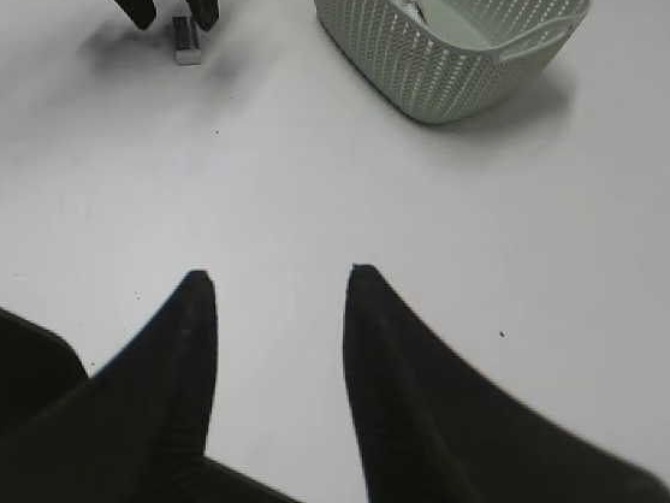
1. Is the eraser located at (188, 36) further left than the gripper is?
yes
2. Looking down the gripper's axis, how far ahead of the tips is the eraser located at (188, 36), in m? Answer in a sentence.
Ignoring sideways offset, the eraser located at (188, 36) is ahead of the fingertips along the gripper's axis by 0.401 m.
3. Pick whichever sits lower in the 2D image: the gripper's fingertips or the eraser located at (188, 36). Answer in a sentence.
The gripper's fingertips are lower in the 2D image.
